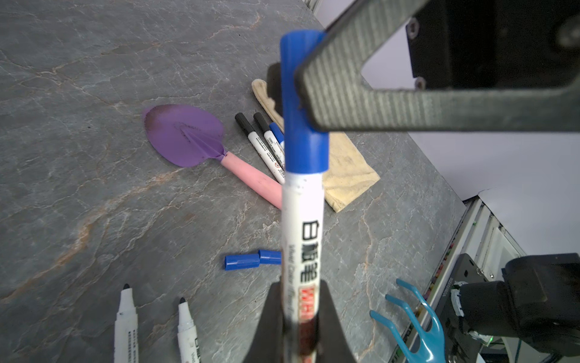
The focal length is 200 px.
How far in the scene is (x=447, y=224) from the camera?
1.331 ft

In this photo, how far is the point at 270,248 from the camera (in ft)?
0.770

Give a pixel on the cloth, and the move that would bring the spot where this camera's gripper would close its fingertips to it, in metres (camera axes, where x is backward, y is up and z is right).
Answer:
(348, 175), offset (-0.241, 0.055, 0.090)

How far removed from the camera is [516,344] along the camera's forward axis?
0.265 metres

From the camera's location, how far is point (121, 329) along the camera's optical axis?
0.151 meters

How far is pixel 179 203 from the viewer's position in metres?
0.216

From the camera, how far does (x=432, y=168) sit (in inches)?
18.99

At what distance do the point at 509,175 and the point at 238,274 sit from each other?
0.613 meters

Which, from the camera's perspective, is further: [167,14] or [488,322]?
[167,14]

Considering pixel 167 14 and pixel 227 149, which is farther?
pixel 167 14

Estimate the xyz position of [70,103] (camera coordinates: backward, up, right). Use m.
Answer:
(-0.215, 0.074, -0.237)

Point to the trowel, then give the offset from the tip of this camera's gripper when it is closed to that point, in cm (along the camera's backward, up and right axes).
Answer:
(185, 135), offset (-13.3, 9.6, -12.0)

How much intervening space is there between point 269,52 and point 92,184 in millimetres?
359

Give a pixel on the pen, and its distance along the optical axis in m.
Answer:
(303, 220), 0.061 m

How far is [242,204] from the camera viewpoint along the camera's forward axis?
0.245 metres

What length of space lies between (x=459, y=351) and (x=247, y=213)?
329 millimetres

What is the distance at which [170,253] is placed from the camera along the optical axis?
0.194 metres

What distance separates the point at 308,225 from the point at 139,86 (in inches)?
12.04

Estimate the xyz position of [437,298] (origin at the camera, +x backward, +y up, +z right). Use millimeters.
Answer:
(-307, -168, 216)

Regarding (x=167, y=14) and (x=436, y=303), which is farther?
(x=167, y=14)
